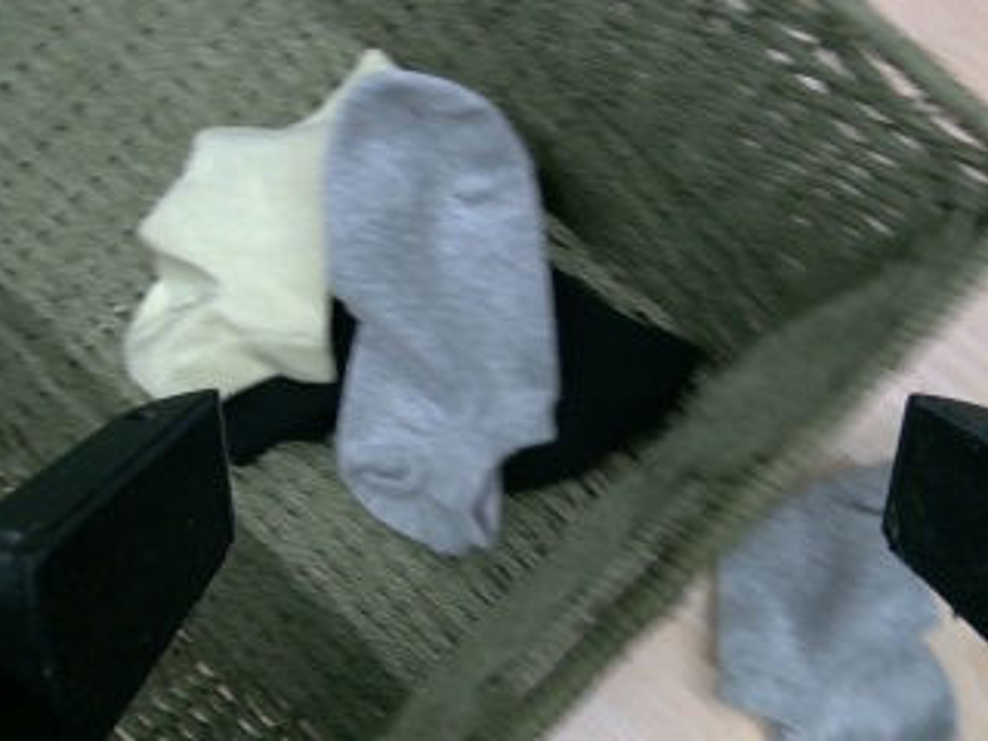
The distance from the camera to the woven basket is 204 millimeters.
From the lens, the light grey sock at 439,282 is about 209 millimeters away.
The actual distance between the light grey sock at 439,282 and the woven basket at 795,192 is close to 112 millimeters.
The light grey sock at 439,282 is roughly 60 millimeters across.
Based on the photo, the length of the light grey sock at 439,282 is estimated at 149 millimeters.
